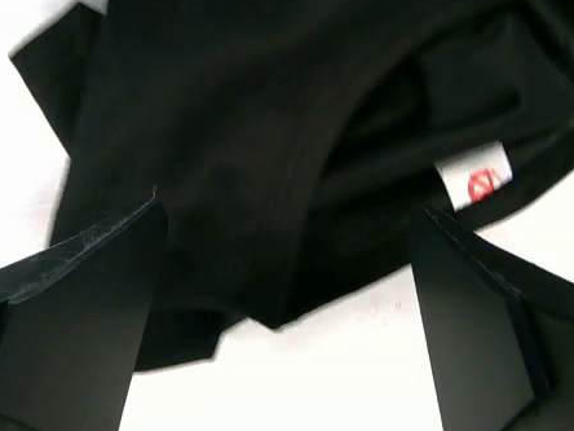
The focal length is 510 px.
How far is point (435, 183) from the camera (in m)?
0.20
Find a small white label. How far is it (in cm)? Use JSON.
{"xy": [478, 172], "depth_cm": 19.6}
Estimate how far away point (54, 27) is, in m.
0.20
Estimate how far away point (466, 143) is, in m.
0.18
